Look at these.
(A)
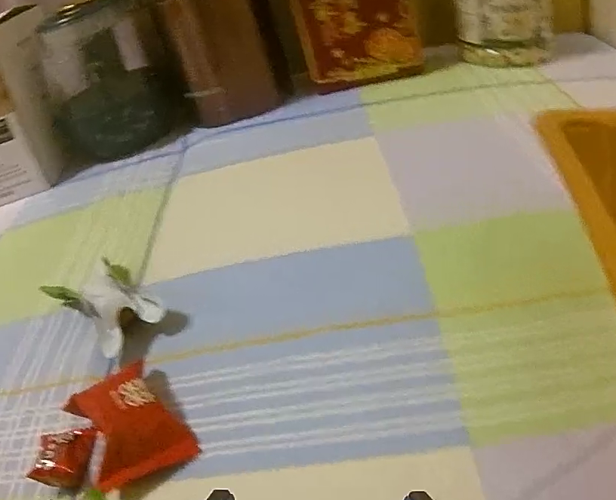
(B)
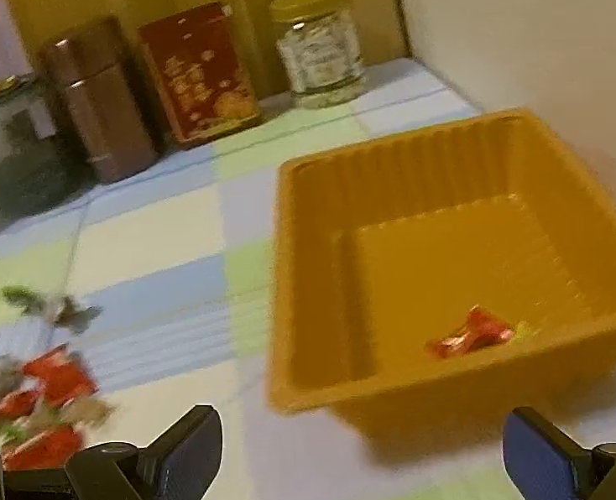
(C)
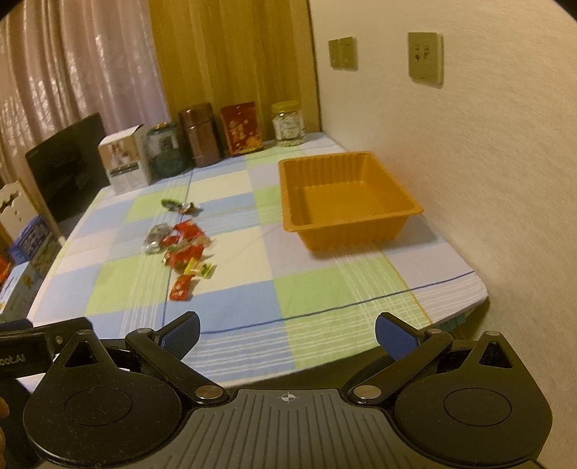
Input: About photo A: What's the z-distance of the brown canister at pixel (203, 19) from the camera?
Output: around 48.6 cm
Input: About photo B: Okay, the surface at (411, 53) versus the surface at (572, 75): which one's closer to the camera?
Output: the surface at (572, 75)
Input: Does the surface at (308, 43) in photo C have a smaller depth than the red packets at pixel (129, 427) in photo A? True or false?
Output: false
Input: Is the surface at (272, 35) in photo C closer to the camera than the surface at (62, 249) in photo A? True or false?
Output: false
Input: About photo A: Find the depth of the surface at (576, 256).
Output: around 27.0 cm
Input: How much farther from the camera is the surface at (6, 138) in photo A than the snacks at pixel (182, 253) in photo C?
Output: 7.2 cm
